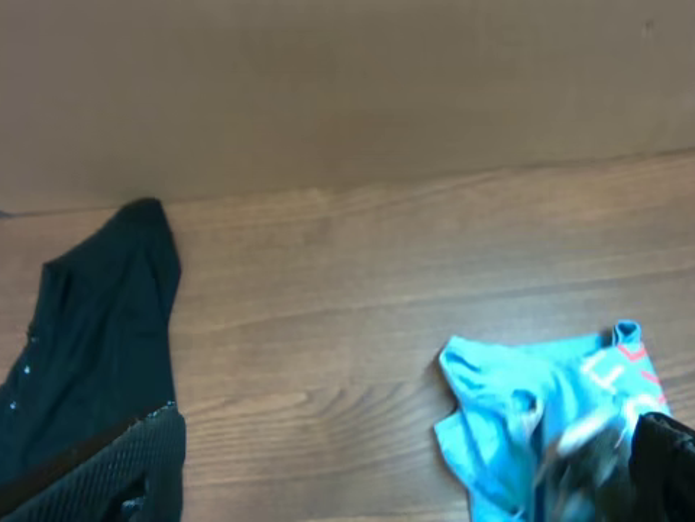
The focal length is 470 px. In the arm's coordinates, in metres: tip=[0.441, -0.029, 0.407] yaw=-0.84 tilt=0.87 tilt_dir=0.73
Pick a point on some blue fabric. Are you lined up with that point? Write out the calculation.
Blue fabric: at (527, 389)
Going straight down, the gripper lands at: (411, 460)
Offset right in the picture ≈ 0.115 m
Offset up in the picture ≈ 0.064 m
Picture right, in the arm's axes = (cos(yaw), sin(yaw)) = (cos(-0.84), sin(-0.84)) = (0.667, -0.745)
Picture up, in the arm's axes = (-sin(yaw), cos(yaw)) = (0.745, 0.667)
Move = offset right * picture right + offset up * picture up = 0.115 * (0.667, -0.745) + 0.064 * (0.745, 0.667) = (0.124, -0.043) m
New position = tip + move = (0.441, -0.029) + (0.124, -0.043) = (0.565, -0.072) m
Length of the move = sqrt(0.124^2 + (-0.043)^2) = 0.131 m
Lined up (within 0.02 m)? 0.131 >= 0.02, so no
